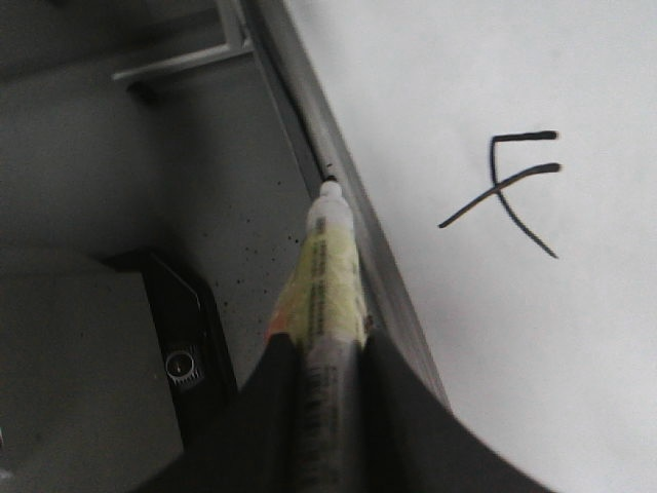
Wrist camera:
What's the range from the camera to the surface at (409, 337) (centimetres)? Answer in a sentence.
The surface at (409, 337) appears at a camera distance of 27.6 cm.
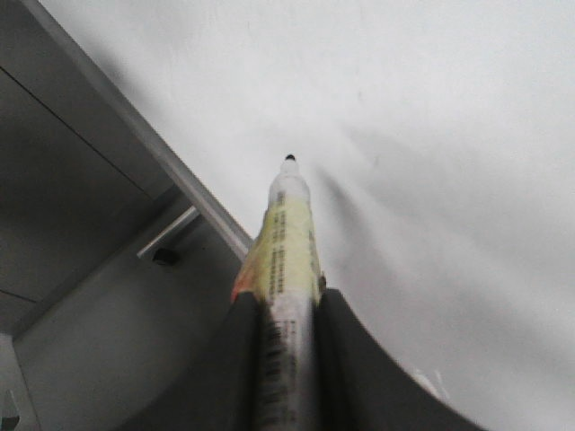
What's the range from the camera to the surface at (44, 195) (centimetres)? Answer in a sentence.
The surface at (44, 195) appears at a camera distance of 101.7 cm.
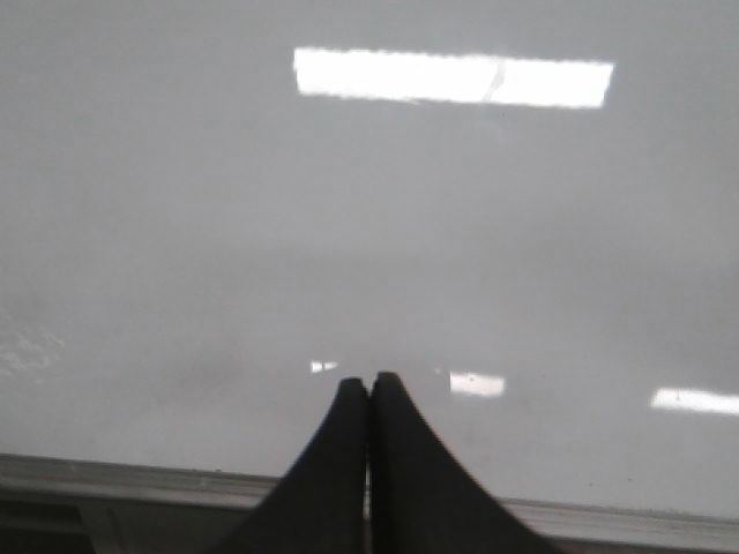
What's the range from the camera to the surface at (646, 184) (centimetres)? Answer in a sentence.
The surface at (646, 184) appears at a camera distance of 32.1 cm.
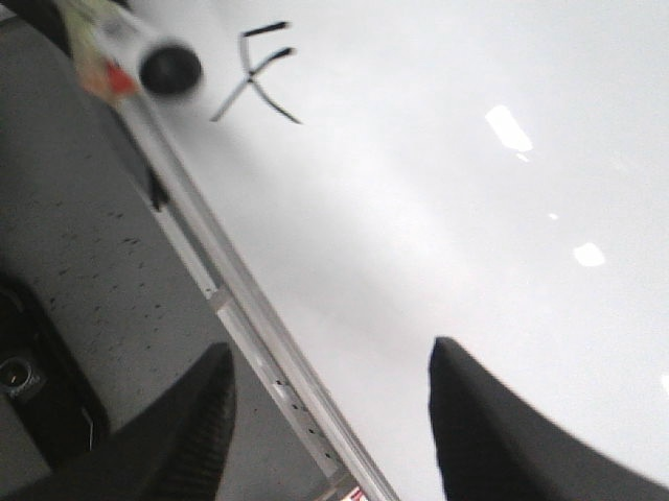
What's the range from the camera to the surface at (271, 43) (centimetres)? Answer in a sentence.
The surface at (271, 43) appears at a camera distance of 28.0 cm.
